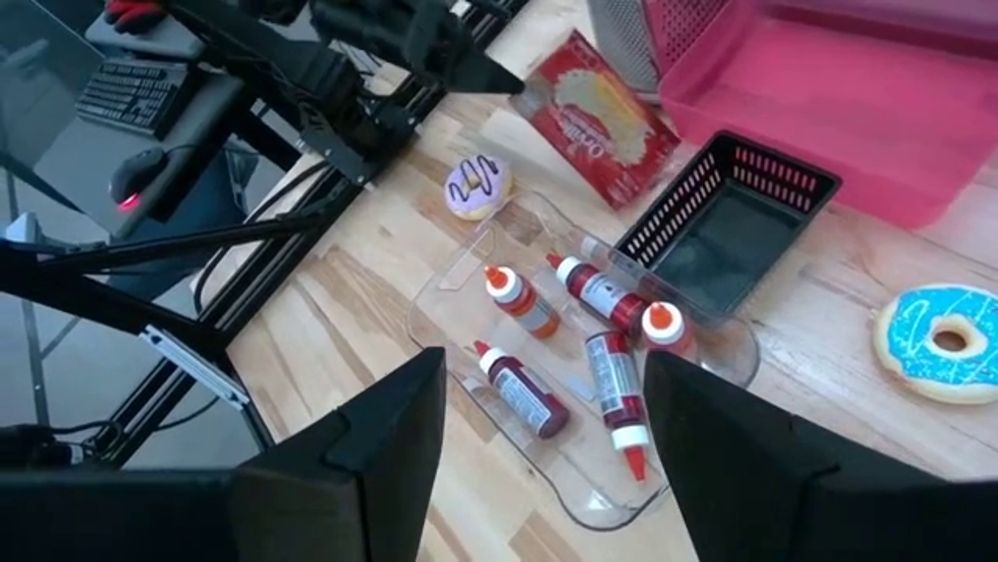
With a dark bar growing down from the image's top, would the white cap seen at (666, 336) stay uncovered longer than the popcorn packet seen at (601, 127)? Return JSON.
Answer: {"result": "yes"}
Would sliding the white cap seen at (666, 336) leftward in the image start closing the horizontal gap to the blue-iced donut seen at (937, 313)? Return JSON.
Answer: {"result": "no"}
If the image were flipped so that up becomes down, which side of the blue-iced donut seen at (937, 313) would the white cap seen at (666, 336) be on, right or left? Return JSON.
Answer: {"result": "left"}
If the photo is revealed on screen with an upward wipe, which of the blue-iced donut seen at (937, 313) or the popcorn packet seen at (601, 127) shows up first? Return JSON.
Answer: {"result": "the blue-iced donut"}
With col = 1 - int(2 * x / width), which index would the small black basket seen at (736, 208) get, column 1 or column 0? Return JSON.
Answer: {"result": "column 0"}
